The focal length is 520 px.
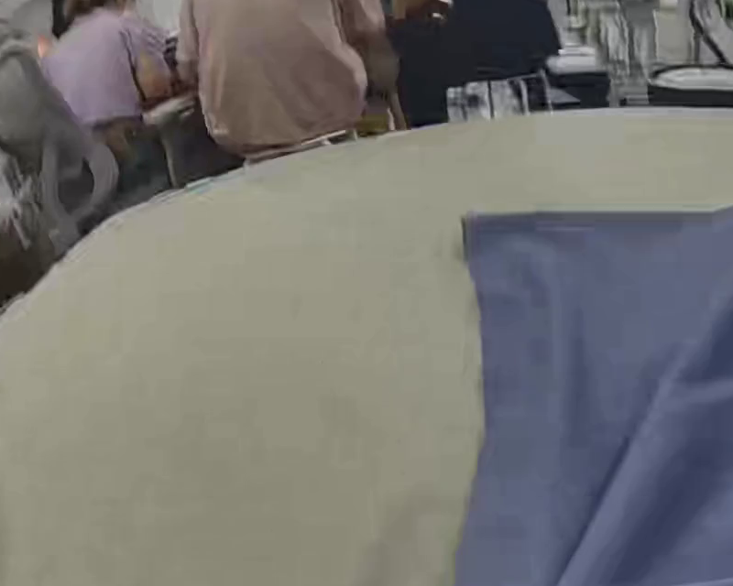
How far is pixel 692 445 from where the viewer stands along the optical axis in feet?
0.58

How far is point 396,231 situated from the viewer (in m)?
0.50

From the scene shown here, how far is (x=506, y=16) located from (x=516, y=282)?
5.600 ft

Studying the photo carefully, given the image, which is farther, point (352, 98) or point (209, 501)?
point (352, 98)

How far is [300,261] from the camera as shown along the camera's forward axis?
49.7 cm

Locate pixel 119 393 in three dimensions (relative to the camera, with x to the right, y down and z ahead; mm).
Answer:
(-191, 67, 372)

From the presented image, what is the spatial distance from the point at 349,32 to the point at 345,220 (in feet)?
3.34

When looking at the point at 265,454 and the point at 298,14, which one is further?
the point at 298,14

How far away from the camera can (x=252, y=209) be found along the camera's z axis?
0.73 metres

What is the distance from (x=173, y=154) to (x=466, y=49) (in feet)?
3.44

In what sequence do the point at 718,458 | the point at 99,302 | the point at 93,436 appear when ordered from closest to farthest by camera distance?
the point at 718,458 < the point at 93,436 < the point at 99,302

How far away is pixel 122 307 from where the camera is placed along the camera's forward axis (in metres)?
0.54

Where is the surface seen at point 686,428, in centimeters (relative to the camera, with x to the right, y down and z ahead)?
(13.3, 5.0, 18.5)

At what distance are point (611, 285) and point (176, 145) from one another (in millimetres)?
1501

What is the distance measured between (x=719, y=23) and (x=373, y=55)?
7.119 feet

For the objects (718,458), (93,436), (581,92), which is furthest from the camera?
(581,92)

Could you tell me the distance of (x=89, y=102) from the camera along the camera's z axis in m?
1.46

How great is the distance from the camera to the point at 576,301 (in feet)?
0.96

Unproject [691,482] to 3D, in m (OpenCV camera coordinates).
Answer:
(0.126, 0.067, 0.165)

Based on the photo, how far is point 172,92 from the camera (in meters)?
1.55

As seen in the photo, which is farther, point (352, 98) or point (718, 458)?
point (352, 98)

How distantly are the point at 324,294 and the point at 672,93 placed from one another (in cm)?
294.9

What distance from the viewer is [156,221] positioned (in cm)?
88.7
